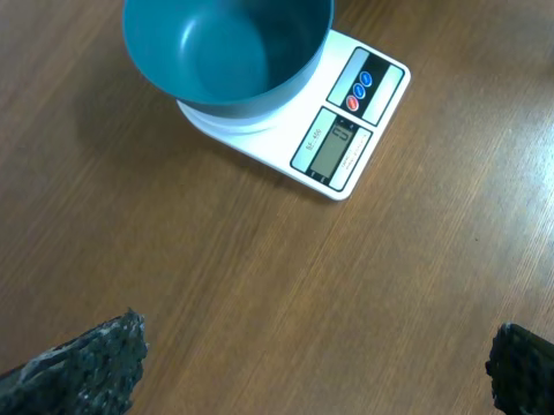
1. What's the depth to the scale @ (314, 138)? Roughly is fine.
354 mm
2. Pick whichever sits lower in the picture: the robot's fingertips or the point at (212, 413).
the point at (212, 413)
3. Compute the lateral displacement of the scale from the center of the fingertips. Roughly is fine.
9 mm to the left
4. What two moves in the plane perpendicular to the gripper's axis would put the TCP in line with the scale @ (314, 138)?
9 mm to the left / 25 mm down
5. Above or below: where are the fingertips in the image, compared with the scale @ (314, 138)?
below
